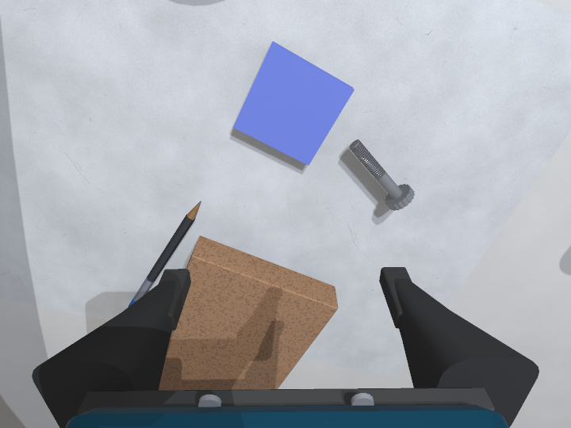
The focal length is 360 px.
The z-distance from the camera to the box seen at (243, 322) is 27.9 cm.
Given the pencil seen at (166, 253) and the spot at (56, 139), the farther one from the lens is the pencil seen at (166, 253).
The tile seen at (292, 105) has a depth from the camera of 21.2 cm.
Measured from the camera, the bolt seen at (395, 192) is 23.4 cm away.
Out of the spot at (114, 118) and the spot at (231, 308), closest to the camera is the spot at (114, 118).
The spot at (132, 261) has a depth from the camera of 28.3 cm.
